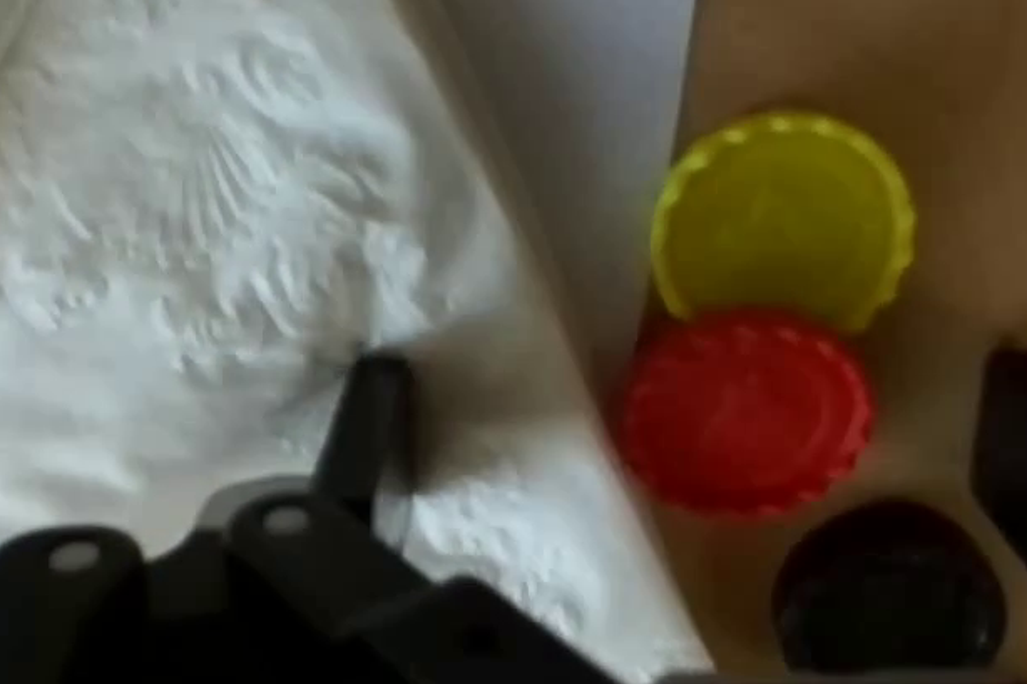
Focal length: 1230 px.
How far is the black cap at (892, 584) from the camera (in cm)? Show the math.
Physical span ≈ 3.0 cm
Edge pixels: (772, 589), (1000, 580)
Span in pixels = √((1000 - 772)² + (589 - 580)²) = 228 px
Depth = focal length × physical span / span in pixels = 1230 × 3.0 / 228 = 16.2 cm
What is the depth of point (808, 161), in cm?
14.5
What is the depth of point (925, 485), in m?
0.166
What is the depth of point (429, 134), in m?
0.135
